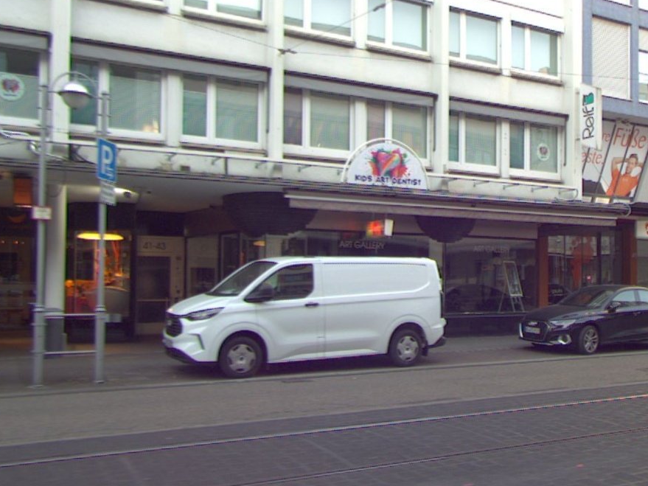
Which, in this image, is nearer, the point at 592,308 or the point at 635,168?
the point at 592,308

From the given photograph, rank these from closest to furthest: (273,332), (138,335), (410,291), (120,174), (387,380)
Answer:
(387,380) → (273,332) → (410,291) → (120,174) → (138,335)

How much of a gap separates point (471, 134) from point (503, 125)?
3.50 ft

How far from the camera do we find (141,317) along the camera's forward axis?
20521mm

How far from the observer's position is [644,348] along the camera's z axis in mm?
15368

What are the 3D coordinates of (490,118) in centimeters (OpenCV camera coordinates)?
(467, -334, 1990)

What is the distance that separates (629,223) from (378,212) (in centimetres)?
840

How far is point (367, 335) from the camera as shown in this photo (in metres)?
12.9

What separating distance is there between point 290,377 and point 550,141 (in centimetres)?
1263

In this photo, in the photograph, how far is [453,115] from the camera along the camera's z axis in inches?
765

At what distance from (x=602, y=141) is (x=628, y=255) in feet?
13.4

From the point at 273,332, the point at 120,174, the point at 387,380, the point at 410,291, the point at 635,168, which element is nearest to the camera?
the point at 387,380

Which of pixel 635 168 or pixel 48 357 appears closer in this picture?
pixel 48 357

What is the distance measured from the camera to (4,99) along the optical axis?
50.3ft

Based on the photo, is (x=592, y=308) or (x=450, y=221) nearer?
(x=592, y=308)

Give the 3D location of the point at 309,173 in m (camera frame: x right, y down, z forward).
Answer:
(-0.30, -1.59, 17.56)

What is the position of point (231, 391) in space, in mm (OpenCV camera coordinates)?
(-1241, 1962, 10143)

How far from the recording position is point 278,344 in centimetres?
1226

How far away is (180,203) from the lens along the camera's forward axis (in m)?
19.9

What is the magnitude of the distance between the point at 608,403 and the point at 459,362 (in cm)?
558

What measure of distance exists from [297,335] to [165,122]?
20.6 feet

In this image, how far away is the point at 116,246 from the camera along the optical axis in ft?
66.4

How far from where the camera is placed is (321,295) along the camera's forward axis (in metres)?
12.6
